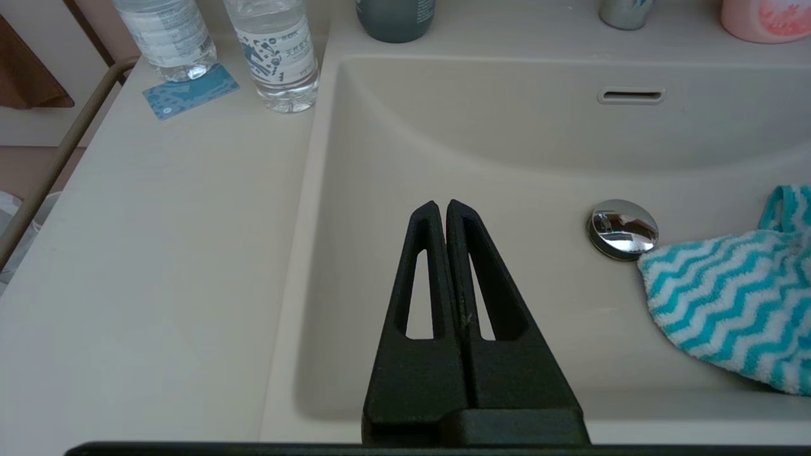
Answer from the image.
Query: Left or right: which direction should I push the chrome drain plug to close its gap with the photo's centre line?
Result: Left.
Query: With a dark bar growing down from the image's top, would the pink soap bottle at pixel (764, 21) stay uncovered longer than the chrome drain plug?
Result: No.
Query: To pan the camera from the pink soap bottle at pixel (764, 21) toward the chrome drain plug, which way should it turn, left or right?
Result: Left.
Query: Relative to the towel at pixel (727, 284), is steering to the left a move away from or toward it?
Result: Away from.
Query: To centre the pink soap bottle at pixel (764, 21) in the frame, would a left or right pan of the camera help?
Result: Right.
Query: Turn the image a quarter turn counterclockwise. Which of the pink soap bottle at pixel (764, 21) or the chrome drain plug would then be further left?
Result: The pink soap bottle.
